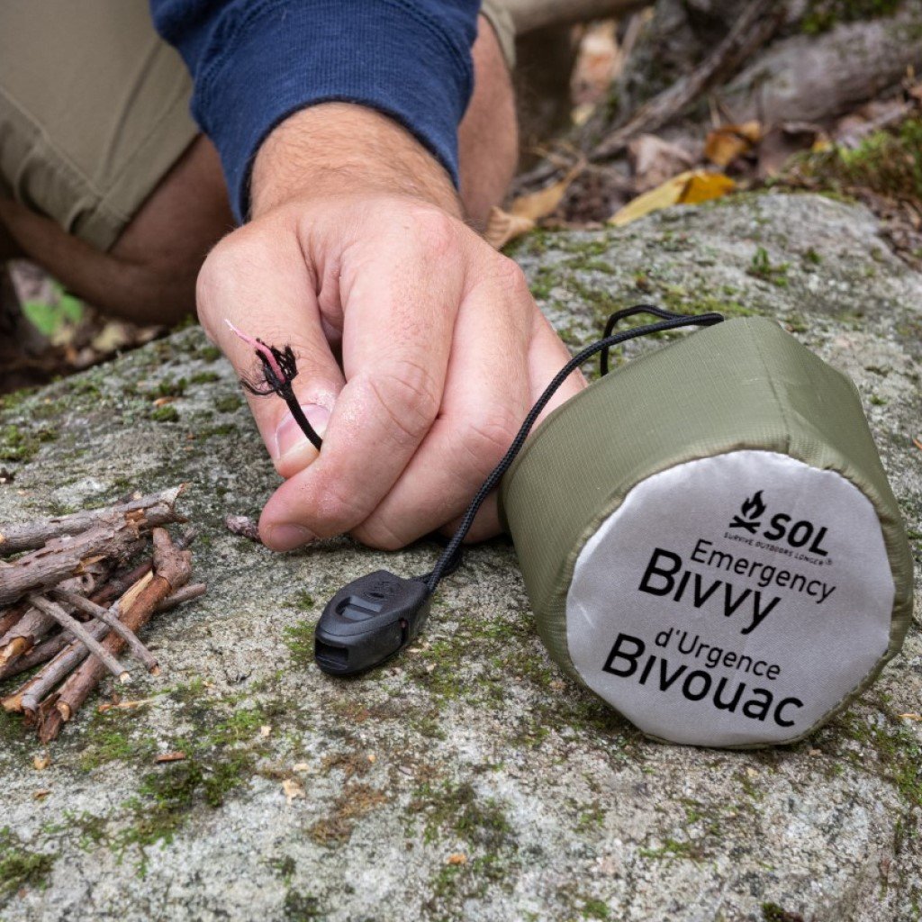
the depth at the emergency bivvy package? Answer in a sentence.
I'd say 355 mm.
What's the distance from my viewpoint to the dry stick at (135, 620)? Tell me briefly.
Depth: 392 mm.
How much distance separates the camera from the point at (806, 618)? Answer in a sentence.
Its depth is about 362 mm.
Give me the range from the camera to the point at (705, 519). Tell me briefly.
353 mm from the camera.
How far off is the point at (504, 601) from whoever took this picture? Tell me briefly.
Around 419 mm.
How distant is the dry stick at (135, 620) from the emergency bivvy package at (715, 538)? Tell me briefly.
Close to 155 mm.
